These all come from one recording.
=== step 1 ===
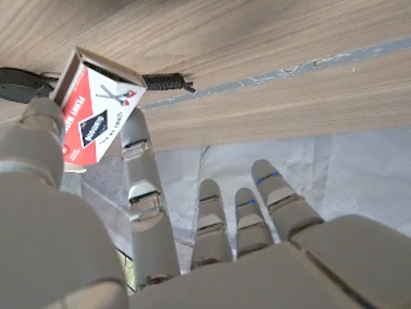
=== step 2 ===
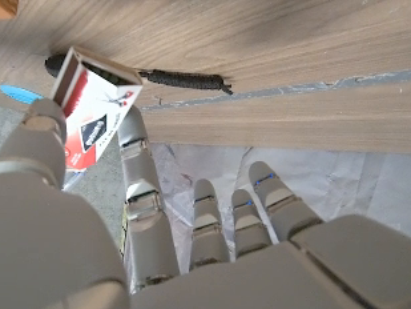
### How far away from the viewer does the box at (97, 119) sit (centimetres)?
13.5

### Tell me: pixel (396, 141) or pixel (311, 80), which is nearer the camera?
pixel (311, 80)

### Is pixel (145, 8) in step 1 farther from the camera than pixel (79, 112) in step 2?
Yes

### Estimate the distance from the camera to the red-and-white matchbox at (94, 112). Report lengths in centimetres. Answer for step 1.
13.3

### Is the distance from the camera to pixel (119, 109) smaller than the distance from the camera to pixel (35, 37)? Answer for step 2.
Yes

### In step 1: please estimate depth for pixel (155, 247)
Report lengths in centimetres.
11.7

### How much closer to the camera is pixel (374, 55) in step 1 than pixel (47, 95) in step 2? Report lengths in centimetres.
27.2

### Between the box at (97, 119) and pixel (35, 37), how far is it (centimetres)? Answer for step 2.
23.7

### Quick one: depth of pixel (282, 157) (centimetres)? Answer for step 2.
61.7

